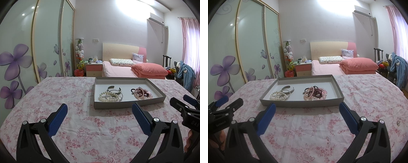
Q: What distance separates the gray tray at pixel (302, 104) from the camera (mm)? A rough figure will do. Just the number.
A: 253
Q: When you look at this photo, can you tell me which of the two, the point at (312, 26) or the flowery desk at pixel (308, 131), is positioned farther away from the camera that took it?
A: point at (312, 26)
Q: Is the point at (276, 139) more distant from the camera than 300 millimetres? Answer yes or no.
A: No
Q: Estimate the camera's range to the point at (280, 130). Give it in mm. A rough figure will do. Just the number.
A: 182
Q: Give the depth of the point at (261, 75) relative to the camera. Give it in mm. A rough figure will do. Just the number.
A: 1272
